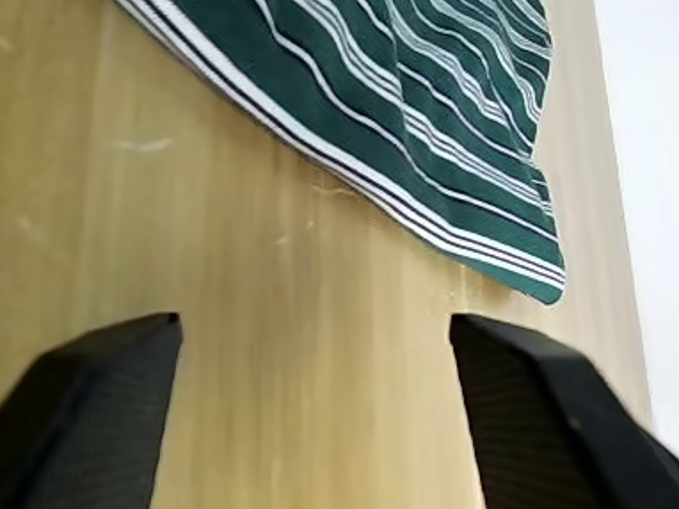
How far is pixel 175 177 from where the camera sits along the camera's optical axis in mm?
132

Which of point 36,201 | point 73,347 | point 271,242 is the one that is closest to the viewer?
point 73,347

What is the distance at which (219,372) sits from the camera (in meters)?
0.134

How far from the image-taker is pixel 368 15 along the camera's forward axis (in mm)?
210

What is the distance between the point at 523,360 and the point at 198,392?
0.264ft

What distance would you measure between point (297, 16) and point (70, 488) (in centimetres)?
15.5

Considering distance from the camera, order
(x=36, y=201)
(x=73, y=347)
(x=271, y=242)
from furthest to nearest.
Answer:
(x=271, y=242), (x=36, y=201), (x=73, y=347)

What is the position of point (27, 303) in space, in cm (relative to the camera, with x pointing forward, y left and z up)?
(9.8, 6.1, -0.9)

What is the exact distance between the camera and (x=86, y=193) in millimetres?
111

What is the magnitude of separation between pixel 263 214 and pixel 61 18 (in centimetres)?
7.1

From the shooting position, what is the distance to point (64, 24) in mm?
113

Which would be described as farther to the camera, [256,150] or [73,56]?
[256,150]

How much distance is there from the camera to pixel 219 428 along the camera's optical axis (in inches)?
5.18

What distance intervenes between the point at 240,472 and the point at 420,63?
0.632 ft

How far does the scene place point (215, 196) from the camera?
0.143 meters

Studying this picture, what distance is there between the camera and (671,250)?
645mm

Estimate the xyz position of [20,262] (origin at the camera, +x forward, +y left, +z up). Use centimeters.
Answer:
(9.8, 6.2, -0.1)

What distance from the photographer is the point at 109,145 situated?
0.117 meters

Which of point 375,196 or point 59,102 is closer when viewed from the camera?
point 59,102

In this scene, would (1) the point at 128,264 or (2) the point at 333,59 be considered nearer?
(1) the point at 128,264

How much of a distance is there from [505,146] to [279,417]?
0.741 feet

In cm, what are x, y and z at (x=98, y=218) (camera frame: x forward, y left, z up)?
(11.2, 5.2, 0.8)

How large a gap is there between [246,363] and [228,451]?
2.3cm
